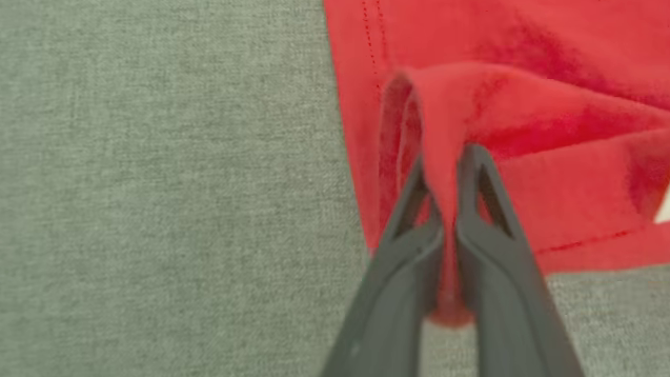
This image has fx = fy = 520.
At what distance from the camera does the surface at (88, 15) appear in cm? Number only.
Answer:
16.7
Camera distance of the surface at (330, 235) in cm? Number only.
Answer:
15.1
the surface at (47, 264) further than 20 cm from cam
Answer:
no
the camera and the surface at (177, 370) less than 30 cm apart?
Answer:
yes
